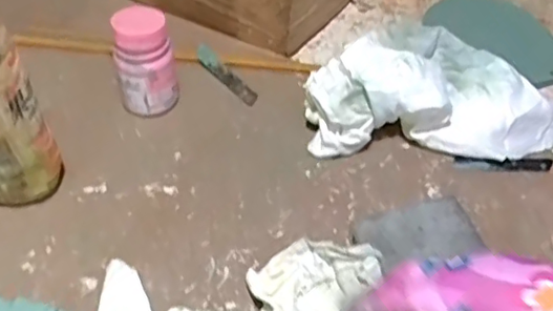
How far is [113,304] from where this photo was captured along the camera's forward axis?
473 millimetres

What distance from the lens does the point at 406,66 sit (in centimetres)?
58.8

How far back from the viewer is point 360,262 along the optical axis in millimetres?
483

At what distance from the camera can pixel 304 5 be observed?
70.7 cm

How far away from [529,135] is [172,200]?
35.5 centimetres

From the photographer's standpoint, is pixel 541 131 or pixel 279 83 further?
pixel 279 83

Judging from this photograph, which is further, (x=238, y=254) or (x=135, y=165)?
(x=135, y=165)

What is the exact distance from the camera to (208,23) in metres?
0.753

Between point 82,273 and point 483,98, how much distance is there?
0.418 metres

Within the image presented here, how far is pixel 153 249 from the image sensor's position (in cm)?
54.1

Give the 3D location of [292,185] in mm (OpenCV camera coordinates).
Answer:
(15, 28, 598)

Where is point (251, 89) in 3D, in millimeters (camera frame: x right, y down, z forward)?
(-27, -71, 682)

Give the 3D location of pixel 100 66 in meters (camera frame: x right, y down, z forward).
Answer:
(-0.197, -0.099, 0.705)

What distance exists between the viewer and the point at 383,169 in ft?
2.015

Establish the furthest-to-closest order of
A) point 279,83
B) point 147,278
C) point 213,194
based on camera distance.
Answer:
point 279,83, point 213,194, point 147,278

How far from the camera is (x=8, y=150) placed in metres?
0.518

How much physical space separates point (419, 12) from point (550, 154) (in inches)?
11.27

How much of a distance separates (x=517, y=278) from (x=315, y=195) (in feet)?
0.890

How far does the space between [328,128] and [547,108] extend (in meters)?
0.223

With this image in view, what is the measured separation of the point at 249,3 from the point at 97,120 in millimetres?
208

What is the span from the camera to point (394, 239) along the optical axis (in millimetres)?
528

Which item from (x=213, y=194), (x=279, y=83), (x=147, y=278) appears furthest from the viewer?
(x=279, y=83)

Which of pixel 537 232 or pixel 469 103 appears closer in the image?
pixel 537 232
